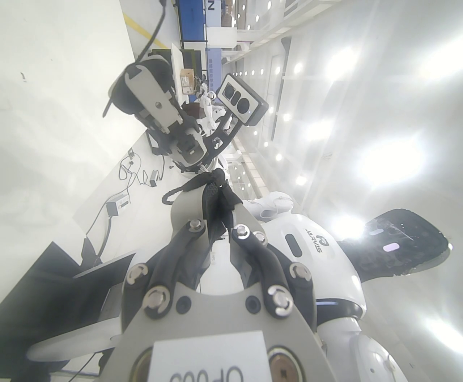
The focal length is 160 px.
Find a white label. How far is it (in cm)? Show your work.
Position in the image: (237, 357)
Edge pixels: (152, 356), (267, 356)
Size in the image = 267 - 152 = 115 px
True size ~ 3.4 cm
Depth = focal length * true size / size in the image = 160 * 3.4 / 115 = 4.7 cm
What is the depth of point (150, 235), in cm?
188.9
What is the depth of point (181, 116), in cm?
17.8
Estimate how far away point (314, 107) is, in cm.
395.5
